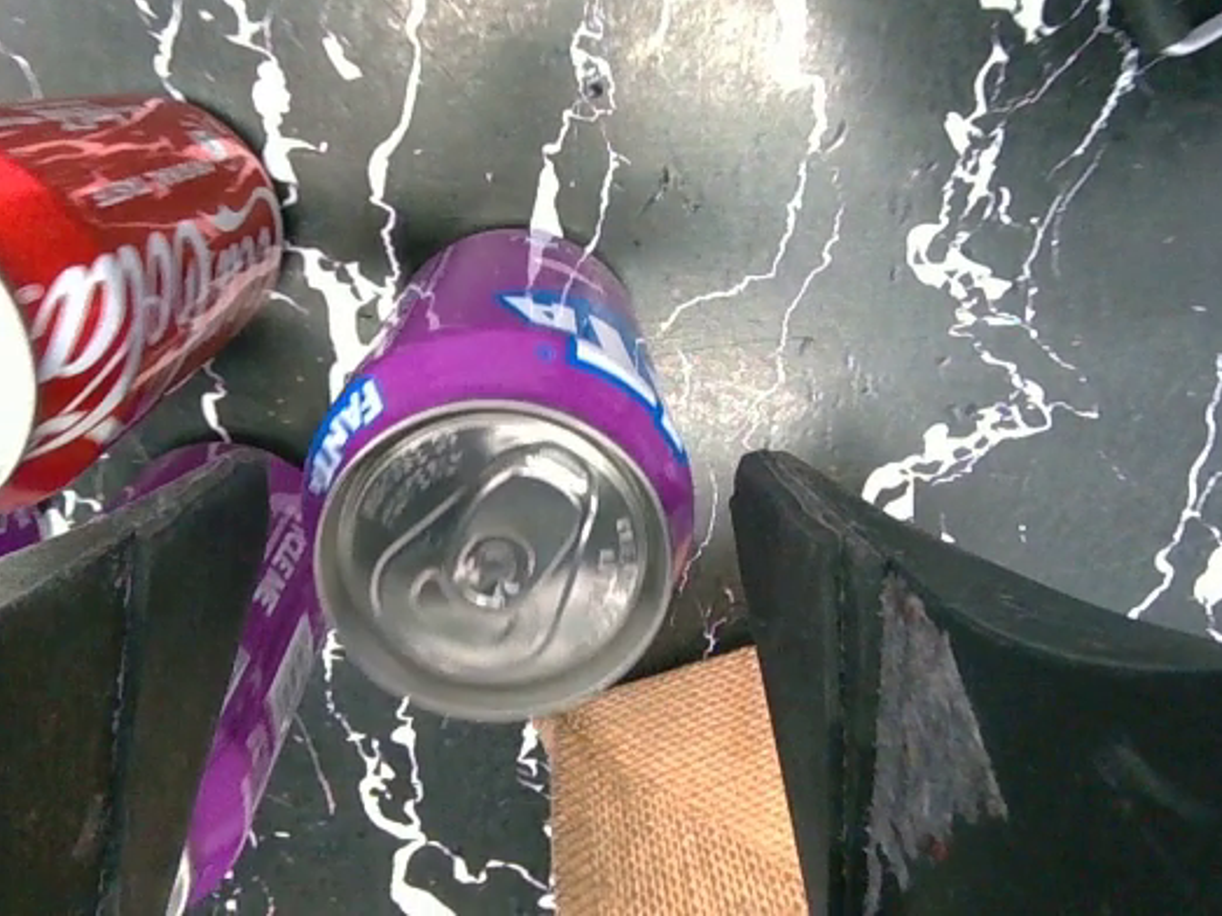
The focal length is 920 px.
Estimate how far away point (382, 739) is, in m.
0.285
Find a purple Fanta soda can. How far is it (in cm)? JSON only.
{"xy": [501, 477], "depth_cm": 13.2}
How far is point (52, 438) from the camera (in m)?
0.136
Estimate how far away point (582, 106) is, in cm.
22.6
